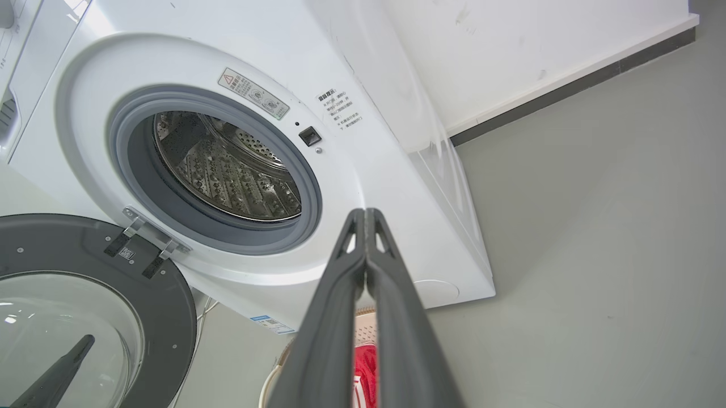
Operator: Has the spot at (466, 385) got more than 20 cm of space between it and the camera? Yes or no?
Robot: Yes.
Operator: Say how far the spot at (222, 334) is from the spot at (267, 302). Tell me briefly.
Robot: Roughly 54.5 cm in a straight line.
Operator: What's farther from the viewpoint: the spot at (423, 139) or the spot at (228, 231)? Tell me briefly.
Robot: The spot at (228, 231) is more distant.
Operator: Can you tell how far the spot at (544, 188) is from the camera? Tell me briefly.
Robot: It's about 68.0 cm away.
